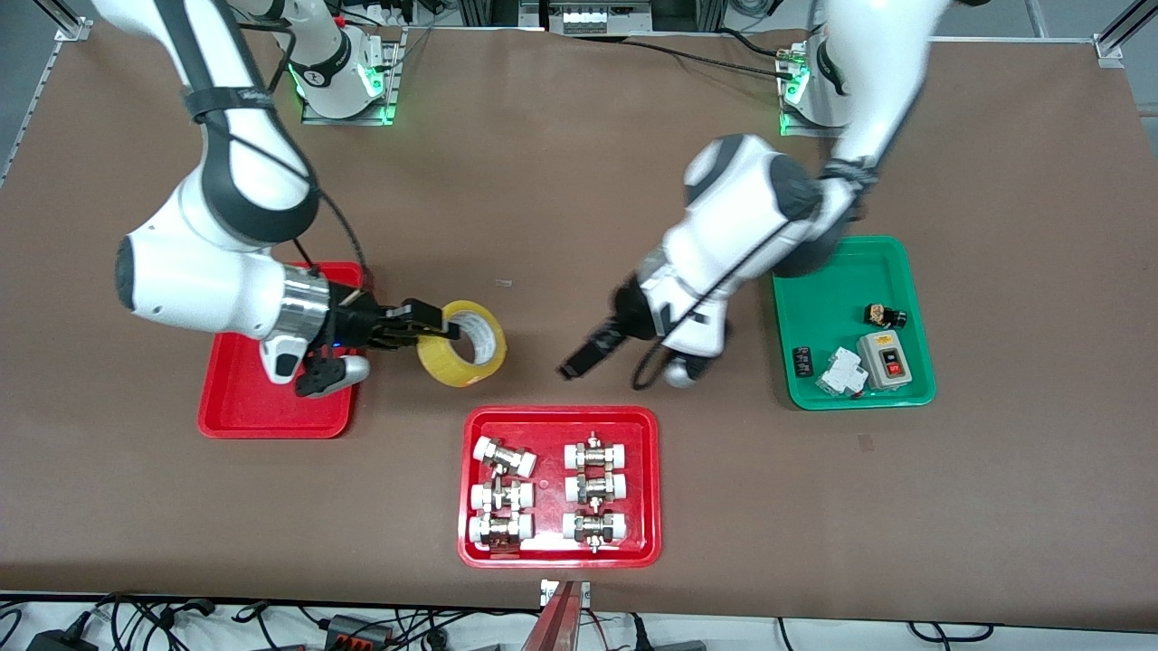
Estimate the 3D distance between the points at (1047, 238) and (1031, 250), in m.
0.046
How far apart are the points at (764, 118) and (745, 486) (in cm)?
77.1
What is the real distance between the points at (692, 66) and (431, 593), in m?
1.181
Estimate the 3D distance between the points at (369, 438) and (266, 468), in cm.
18.2
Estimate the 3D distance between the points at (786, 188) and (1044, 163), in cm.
109.7
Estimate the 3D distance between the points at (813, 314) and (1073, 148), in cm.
70.7
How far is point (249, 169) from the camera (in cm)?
52.5
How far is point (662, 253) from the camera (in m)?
0.595
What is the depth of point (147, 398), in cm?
107.5
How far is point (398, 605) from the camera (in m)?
0.962
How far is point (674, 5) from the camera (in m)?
2.392
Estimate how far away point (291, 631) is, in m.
0.957
